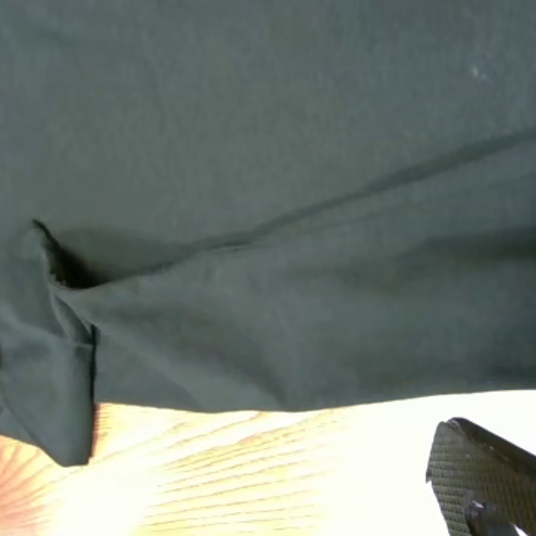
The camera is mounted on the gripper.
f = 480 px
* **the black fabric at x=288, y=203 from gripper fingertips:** 0.190 m
